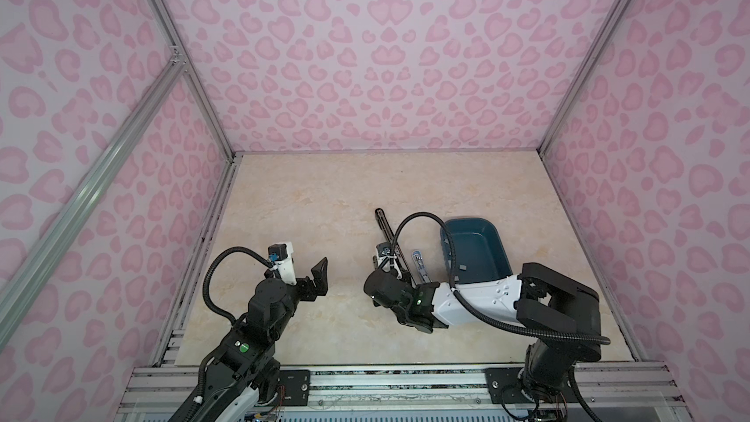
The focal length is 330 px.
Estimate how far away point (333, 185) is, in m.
1.136
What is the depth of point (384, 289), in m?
0.639
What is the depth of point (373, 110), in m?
1.134
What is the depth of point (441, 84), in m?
1.064
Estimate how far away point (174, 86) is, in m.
0.901
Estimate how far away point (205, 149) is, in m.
1.125
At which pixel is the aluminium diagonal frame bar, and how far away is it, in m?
(153, 96), 0.815 m
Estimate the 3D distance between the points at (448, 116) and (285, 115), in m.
0.570
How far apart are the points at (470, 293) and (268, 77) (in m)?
0.857
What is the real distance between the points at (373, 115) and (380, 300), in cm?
67.5
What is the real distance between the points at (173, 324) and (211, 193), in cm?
44.6
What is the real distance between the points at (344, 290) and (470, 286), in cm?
43.9
